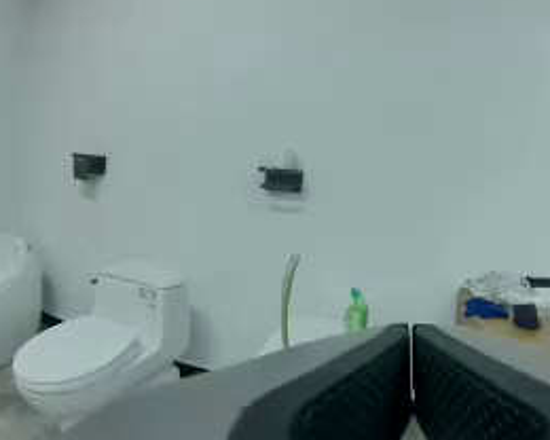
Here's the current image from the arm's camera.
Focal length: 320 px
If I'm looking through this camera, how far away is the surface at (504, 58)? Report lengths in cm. about 91.4 cm
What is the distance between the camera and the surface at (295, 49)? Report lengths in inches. about 48.4 in
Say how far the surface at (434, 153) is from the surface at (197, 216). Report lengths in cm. about 102.4 cm
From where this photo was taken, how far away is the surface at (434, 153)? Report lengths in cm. about 107.2 cm
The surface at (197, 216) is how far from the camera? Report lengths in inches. about 57.7 in
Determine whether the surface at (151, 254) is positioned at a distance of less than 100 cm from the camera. nope
